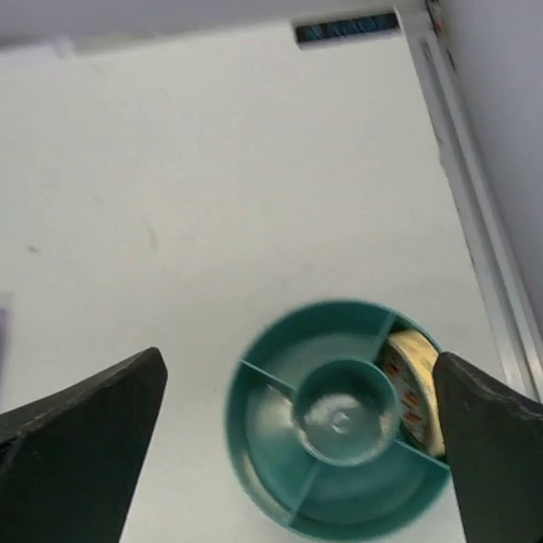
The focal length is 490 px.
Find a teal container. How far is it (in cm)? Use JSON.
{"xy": [341, 458], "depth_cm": 28.2}
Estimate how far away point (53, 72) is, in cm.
50.8
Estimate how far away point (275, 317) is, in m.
0.423
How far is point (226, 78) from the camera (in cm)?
50.0
